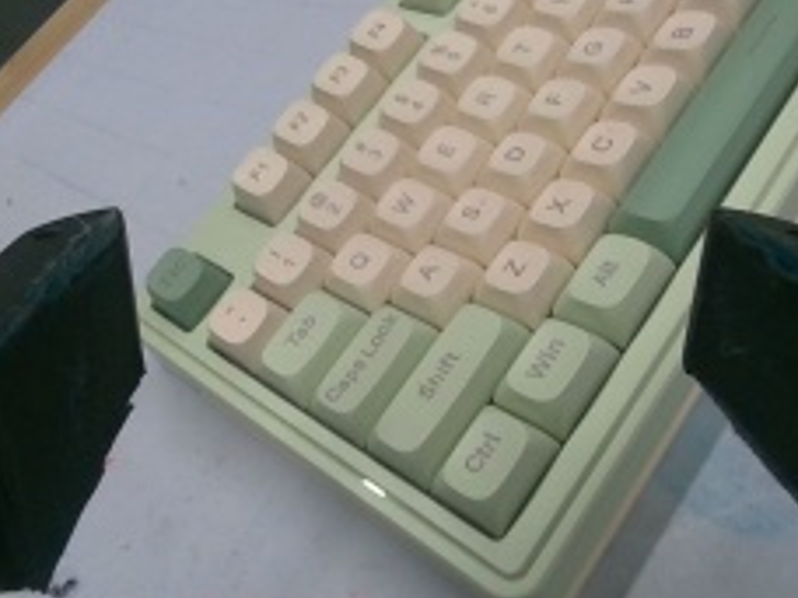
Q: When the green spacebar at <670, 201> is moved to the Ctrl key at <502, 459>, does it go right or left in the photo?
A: left
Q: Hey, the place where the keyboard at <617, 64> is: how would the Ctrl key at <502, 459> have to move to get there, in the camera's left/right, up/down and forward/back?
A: right: 4 centimetres, up: 9 centimetres and forward: 4 centimetres
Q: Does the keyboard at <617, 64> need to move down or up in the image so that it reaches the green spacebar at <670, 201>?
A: down
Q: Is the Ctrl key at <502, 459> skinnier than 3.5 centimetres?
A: yep
